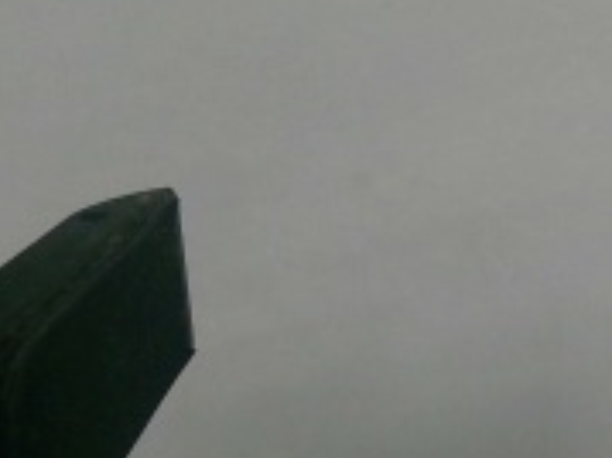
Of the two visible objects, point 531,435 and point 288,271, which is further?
point 288,271

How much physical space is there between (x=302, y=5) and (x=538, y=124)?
9.5cm

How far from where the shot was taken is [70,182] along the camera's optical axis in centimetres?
20.8

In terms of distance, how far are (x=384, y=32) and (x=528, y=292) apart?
0.360 feet

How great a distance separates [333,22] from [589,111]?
0.090 m

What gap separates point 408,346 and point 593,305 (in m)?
0.044

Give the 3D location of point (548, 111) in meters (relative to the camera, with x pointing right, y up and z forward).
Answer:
(0.072, 0.035, 0.210)

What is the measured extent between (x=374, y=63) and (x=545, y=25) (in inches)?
2.37

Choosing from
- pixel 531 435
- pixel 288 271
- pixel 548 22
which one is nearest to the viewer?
pixel 531 435

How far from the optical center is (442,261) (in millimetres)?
178

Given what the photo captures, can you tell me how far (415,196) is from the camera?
0.636 ft

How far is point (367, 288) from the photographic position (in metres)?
0.175

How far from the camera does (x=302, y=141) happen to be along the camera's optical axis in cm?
21.0

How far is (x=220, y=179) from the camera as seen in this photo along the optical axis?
0.202 metres

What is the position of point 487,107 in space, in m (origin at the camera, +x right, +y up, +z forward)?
(0.054, 0.036, 0.213)

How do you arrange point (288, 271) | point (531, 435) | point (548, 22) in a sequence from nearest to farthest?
1. point (531, 435)
2. point (288, 271)
3. point (548, 22)

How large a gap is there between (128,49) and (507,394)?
160 millimetres

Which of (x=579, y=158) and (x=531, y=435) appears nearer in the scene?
(x=531, y=435)

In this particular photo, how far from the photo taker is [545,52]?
22.6cm

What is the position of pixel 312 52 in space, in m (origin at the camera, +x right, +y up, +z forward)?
(0.003, 0.056, 0.236)

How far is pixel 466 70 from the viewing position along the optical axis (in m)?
0.225

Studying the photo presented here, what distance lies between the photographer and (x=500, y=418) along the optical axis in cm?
15.1

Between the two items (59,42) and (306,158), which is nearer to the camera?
(306,158)
